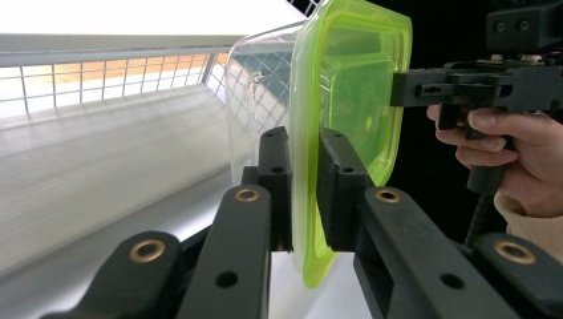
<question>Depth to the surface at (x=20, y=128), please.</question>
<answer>28.8 cm</answer>
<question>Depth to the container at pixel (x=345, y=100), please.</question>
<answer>19.3 cm</answer>
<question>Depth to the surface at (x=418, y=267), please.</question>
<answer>5.3 cm</answer>
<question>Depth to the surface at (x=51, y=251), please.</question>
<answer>24.2 cm</answer>
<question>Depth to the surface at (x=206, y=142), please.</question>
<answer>39.5 cm</answer>
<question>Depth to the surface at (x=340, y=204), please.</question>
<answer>8.5 cm</answer>
